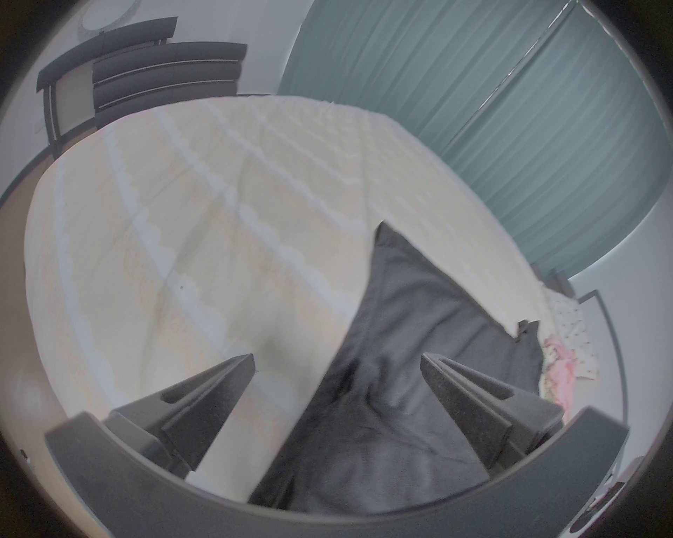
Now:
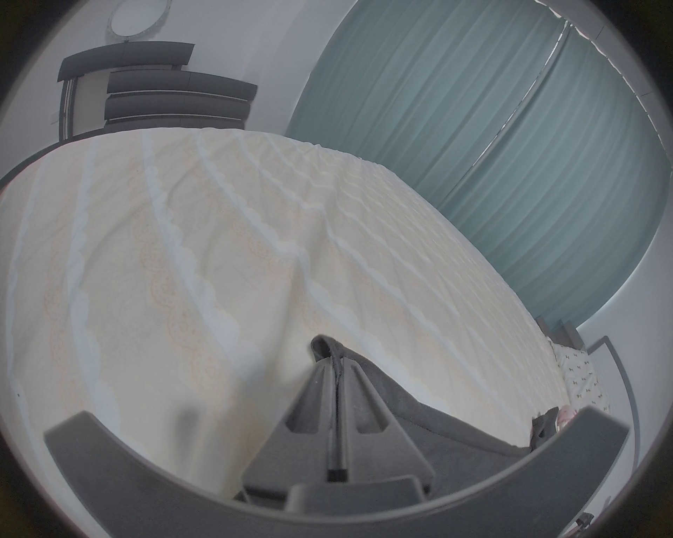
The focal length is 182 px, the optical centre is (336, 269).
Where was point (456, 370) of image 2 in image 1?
[454, 260]
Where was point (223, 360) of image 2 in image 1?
[344, 231]
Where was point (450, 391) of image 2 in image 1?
[451, 268]
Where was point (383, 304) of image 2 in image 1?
[407, 215]
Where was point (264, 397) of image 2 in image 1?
[366, 245]
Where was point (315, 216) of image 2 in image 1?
[356, 163]
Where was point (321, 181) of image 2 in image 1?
[348, 137]
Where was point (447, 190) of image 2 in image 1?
[448, 138]
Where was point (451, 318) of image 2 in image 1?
[449, 232]
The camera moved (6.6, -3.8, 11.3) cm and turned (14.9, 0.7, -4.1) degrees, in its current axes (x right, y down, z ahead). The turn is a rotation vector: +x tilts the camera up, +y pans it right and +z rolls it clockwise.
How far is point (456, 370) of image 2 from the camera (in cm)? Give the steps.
Same point in image 1: (454, 260)
Lens distortion: too large to triangulate
Estimated depth ≈ 15.4 cm
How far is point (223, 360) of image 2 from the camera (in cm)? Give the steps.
Same point in image 1: (344, 231)
Lens distortion: too large to triangulate
Estimated depth ≈ 8.0 cm
